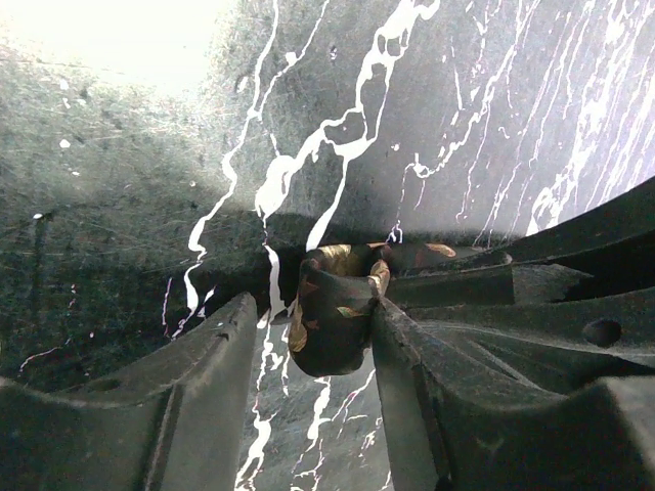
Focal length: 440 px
From where the picture was taken, the spot at pixel x=472, y=130 is about 21cm away.
The actual distance between the spot at pixel x=162, y=300 and the spot at pixel x=302, y=306 is close to 4cm.
The spot at pixel x=302, y=306 is at a depth of 14cm.
As the crow flies, the spot at pixel x=22, y=122 to the spot at pixel x=472, y=130 is 18cm.
The direct distance between the spot at pixel x=291, y=300 and the spot at pixel x=273, y=185 works out to 5cm.
Along the camera's viewing axis, the spot at pixel x=79, y=98 is 10cm out.
The spot at pixel x=22, y=122 sits 9cm from the camera.
